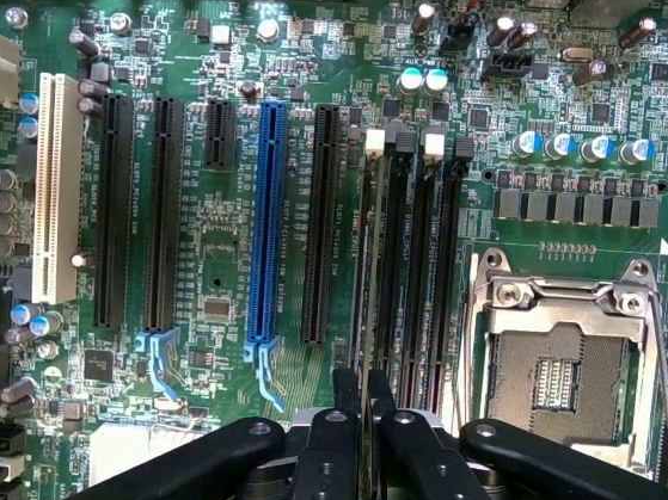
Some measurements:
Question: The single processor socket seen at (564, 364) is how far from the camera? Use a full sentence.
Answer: The single processor socket seen at (564, 364) appears at a camera distance of 18.3 centimeters.

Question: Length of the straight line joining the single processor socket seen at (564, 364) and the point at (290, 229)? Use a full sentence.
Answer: From the single processor socket seen at (564, 364) to the point at (290, 229) it is 11.9 centimeters.

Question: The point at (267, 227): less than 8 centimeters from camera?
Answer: No.

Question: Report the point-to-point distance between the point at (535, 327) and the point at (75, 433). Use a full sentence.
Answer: The vector from the point at (535, 327) to the point at (75, 433) has a length of 19.0 centimeters.

